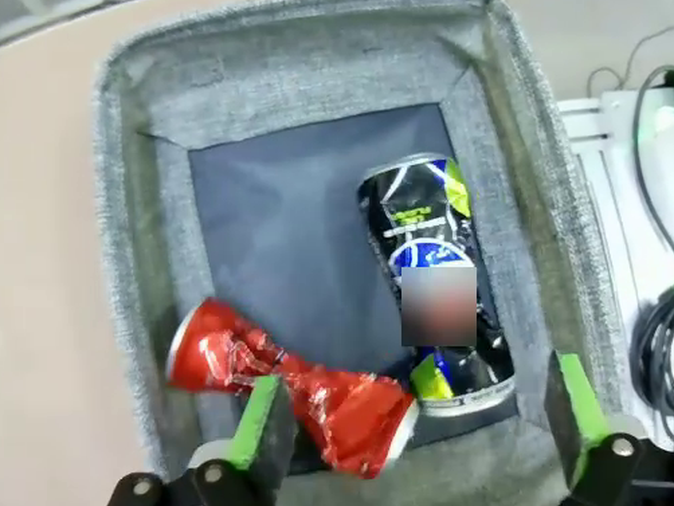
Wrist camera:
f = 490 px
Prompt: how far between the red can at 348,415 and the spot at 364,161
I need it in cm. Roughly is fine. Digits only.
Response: 15

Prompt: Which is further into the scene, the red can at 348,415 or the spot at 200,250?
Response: spot at 200,250

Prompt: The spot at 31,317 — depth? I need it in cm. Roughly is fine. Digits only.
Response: 28

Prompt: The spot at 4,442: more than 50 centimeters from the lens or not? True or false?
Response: False

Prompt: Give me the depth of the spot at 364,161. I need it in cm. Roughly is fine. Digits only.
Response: 29

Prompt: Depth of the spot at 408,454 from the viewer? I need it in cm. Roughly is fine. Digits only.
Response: 27

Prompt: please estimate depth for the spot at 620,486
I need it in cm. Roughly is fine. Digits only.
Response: 7

